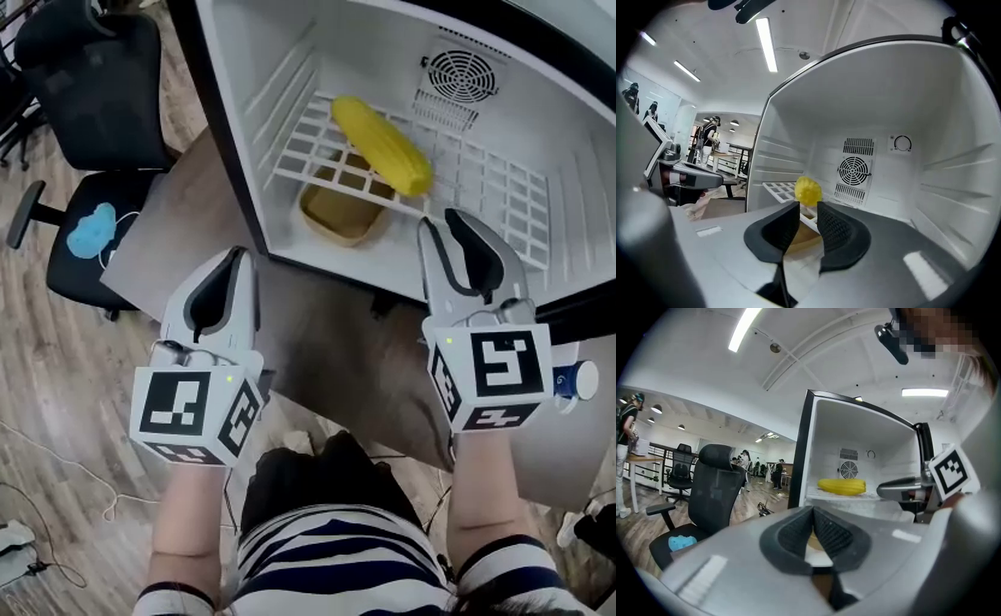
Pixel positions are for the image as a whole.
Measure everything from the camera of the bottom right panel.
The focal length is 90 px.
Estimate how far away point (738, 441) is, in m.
3.844
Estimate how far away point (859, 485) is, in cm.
23.2
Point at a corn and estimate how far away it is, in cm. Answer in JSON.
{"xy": [842, 485], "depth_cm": 25.3}
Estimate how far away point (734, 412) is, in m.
1.785
